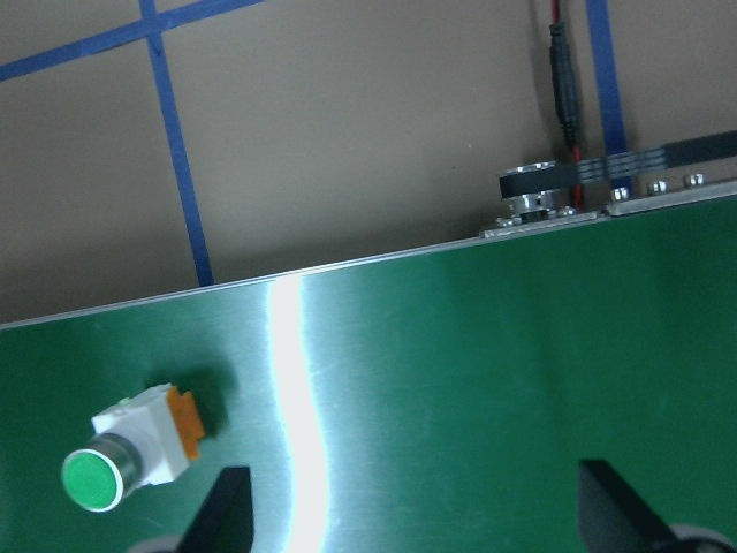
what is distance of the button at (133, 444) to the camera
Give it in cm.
Roughly 24.1 cm.
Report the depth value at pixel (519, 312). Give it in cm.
I'd say 23.0 cm.
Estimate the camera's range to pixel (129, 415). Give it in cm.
Maybe 24.2 cm.
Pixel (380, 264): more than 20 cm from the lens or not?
yes
